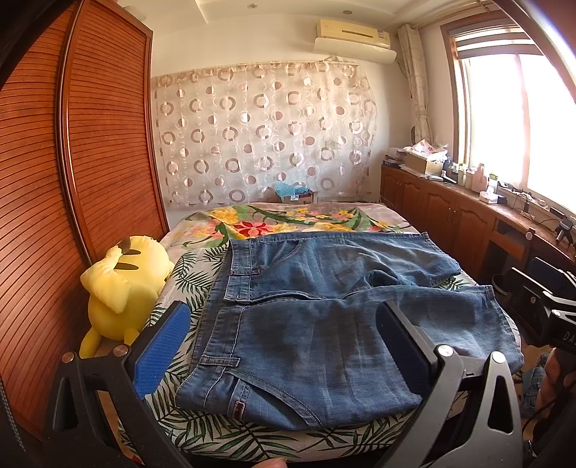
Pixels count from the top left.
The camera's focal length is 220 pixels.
Question: Checking: how far is point (323, 172) from my camera right now (m)?
Answer: 2.12 m

Question: At what distance from the camera does point (126, 341) appear (m)?
Answer: 0.43 m

Question: Camera distance of point (338, 318) (m)?
Answer: 0.28 m

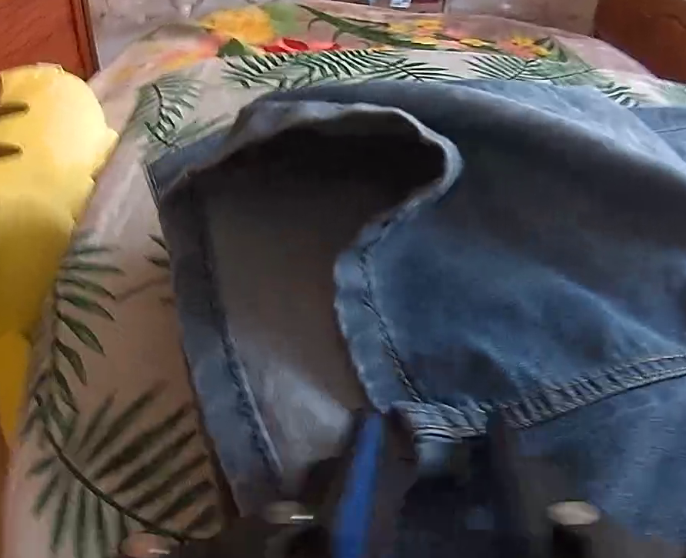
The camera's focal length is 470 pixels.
Question: Checking: how far is point (222, 243) from my camera right now (m)?
Answer: 0.14 m

Question: At what distance from the camera does point (524, 341) appear (m)?
Answer: 0.13 m

Question: Camera distance of point (104, 107) (m)?
Answer: 0.73 m

